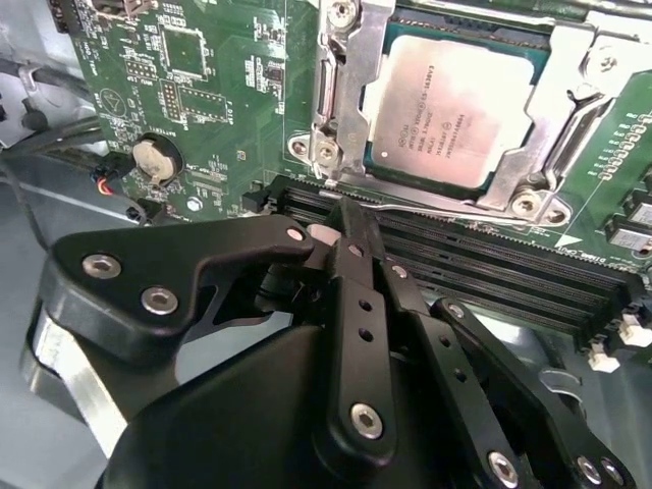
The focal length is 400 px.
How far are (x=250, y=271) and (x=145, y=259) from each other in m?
0.033

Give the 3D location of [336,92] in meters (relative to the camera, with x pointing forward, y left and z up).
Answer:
(0.130, -0.004, 0.048)

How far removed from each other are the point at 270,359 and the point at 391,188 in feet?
0.305

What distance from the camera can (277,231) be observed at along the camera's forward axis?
0.112 metres

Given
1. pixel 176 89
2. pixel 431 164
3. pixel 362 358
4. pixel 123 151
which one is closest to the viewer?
pixel 362 358

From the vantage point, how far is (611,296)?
0.488 feet

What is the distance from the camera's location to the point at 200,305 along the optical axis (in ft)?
0.304

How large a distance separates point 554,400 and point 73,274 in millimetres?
105

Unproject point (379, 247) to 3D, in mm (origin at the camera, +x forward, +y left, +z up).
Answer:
(136, -18, -2)

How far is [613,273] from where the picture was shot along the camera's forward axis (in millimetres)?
147

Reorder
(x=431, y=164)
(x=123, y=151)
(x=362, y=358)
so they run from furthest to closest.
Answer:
(x=123, y=151)
(x=431, y=164)
(x=362, y=358)

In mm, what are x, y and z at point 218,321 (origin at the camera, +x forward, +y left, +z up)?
(102, 27, -20)

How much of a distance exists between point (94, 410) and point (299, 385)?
0.033m

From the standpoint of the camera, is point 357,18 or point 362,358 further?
point 357,18

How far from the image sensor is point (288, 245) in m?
0.109

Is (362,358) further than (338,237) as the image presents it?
No

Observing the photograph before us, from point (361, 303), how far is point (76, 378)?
0.188 feet

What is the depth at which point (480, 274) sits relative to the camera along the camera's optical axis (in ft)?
0.551

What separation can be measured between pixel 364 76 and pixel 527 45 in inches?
1.76

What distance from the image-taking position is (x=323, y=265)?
0.382ft

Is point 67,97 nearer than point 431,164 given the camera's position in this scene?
No

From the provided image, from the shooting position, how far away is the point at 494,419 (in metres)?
0.076

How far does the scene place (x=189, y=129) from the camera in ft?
0.553
